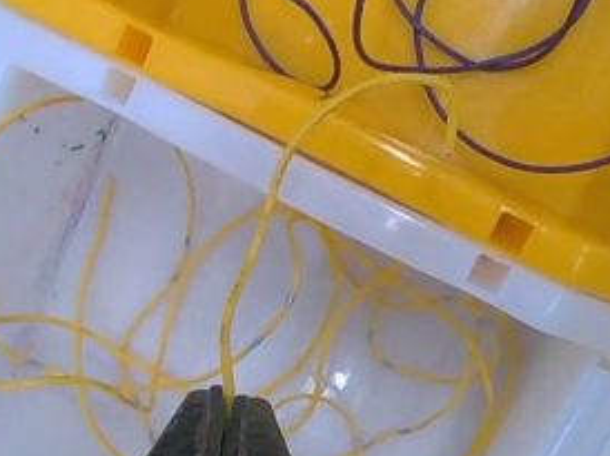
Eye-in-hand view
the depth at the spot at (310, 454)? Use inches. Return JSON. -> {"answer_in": 10.4}
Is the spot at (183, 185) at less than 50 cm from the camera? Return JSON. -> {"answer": true}
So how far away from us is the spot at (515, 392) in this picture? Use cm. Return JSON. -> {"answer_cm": 24.9}
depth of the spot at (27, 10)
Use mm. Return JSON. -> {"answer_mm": 190}
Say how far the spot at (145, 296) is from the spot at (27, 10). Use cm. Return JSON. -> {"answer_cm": 10.5}
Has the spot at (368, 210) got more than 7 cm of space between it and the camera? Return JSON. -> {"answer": true}
